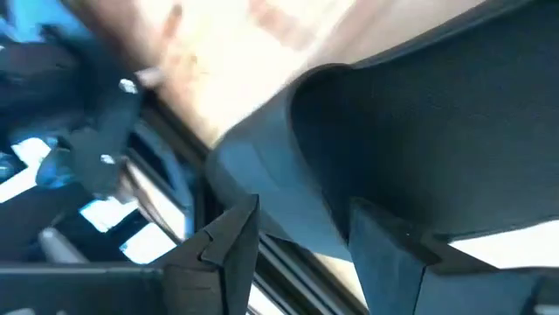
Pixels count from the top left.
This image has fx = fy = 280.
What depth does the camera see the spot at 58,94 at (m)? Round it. 0.19
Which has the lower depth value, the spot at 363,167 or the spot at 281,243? spot at 363,167
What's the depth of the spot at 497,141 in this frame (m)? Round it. 0.11
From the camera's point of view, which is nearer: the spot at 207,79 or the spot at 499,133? spot at 499,133
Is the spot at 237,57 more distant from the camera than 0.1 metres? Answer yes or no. Yes.
